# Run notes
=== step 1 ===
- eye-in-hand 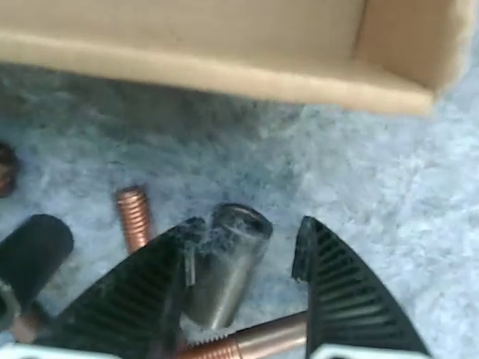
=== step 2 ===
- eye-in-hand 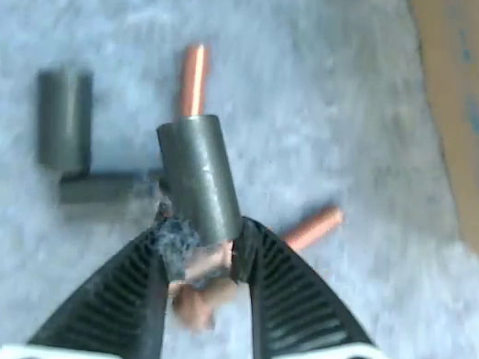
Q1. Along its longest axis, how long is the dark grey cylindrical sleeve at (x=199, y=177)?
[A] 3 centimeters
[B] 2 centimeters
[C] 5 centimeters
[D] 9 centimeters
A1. [A] 3 centimeters

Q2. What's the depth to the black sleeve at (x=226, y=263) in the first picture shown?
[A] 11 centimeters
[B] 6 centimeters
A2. [A] 11 centimeters

